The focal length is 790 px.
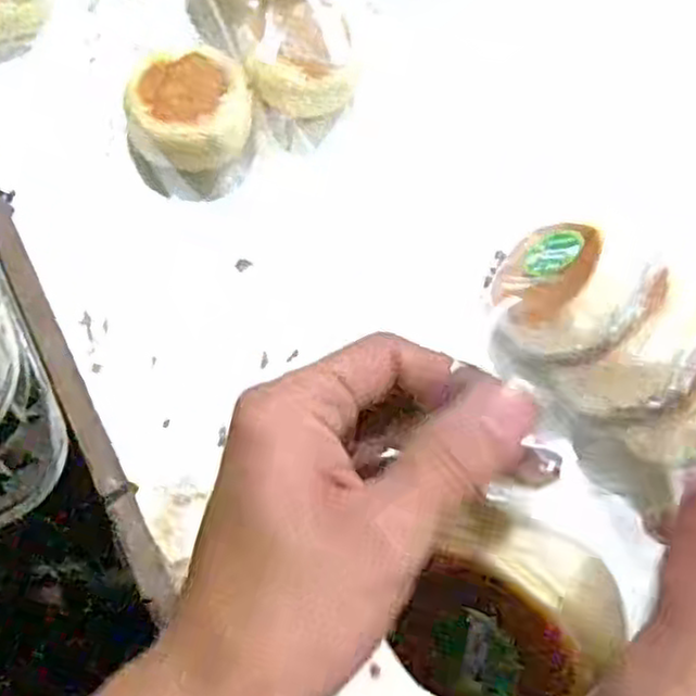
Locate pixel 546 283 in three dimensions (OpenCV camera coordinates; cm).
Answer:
(11.0, -3.6, 47.8)

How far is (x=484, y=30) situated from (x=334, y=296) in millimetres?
248

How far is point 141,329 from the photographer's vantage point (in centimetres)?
48.5

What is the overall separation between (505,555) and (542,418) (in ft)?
0.800

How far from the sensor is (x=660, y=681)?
20.4 centimetres

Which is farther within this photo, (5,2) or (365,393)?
(5,2)

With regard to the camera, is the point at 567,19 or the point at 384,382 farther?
the point at 567,19

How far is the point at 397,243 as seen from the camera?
0.536 metres

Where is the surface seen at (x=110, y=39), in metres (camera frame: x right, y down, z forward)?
(-0.169, -0.219, 0.547)

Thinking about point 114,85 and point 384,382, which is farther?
point 114,85

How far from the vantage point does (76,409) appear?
1.466 ft

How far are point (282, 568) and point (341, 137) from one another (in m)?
0.401

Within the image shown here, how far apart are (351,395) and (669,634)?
9.7 cm

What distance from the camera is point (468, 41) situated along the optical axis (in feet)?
1.983

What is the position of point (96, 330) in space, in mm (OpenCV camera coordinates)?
(-157, -11, 476)

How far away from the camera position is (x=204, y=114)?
497 mm

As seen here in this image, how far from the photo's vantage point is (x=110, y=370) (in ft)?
1.544

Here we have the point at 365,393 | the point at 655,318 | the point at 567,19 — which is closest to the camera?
the point at 365,393

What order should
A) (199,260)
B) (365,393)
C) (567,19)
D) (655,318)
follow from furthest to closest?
(567,19) → (199,260) → (655,318) → (365,393)

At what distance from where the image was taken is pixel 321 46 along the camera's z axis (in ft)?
1.704

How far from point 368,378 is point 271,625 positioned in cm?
7.3

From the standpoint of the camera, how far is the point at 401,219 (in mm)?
542

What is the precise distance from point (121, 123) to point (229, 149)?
0.281 ft
